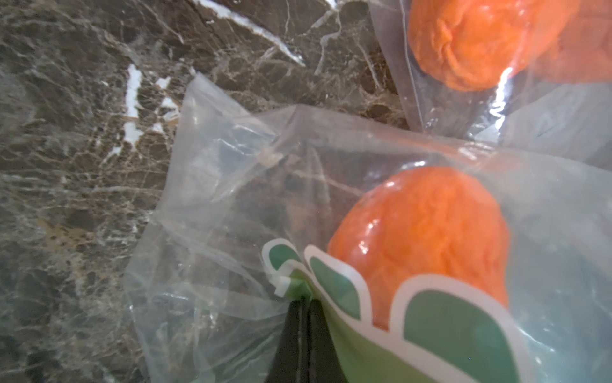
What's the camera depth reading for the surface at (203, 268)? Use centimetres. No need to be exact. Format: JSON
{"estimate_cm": 11}
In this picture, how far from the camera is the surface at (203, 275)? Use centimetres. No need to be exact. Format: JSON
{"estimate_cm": 11}
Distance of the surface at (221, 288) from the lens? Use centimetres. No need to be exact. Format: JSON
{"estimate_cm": 11}
